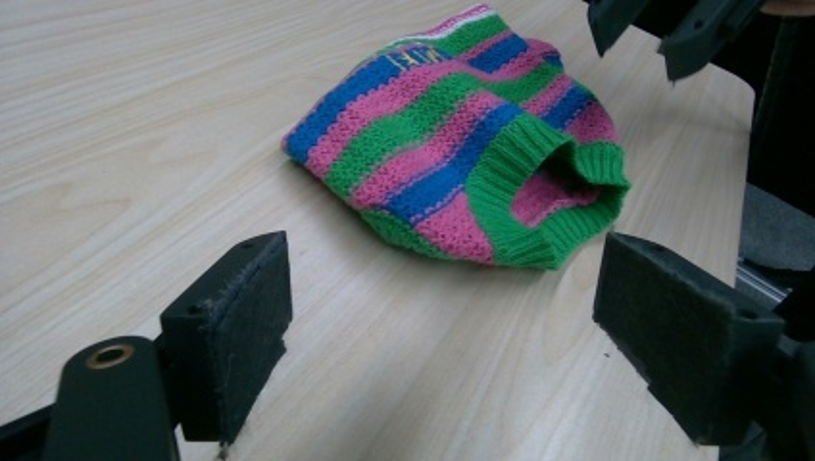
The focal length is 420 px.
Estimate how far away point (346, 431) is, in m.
0.130
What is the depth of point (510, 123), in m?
0.180
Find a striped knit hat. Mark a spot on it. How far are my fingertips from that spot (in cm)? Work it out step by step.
Where the fingertips would meet: pixel (445, 254), depth ≈ 11.2 cm
Striped knit hat: pixel (456, 139), depth ≈ 18.3 cm
Forward = object depth − fingertip depth = 18.3 − 11.2 = 7.1 cm
Right of the fingertips ≈ 1.2 cm
Down from the fingertips ≈ -4.6 cm
Straight-line distance = √(forward² + right² + down²) = √(7.1² + 1.2² + (-4.6)²) = 8.5 cm
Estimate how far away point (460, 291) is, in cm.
17.2
